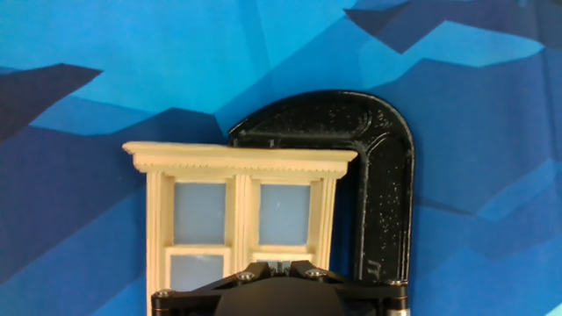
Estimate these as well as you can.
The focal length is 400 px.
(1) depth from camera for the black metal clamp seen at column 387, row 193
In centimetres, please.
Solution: 29.6 centimetres from the camera.
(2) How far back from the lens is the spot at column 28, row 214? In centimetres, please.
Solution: Around 29.7 centimetres.
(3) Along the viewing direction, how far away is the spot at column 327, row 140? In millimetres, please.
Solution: It's about 283 millimetres away.
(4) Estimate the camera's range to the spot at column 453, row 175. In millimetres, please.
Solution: I'd estimate 306 millimetres.
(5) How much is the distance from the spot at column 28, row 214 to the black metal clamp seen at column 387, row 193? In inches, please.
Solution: They're about 10.6 inches apart.
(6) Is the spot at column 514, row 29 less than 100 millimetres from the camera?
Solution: No.
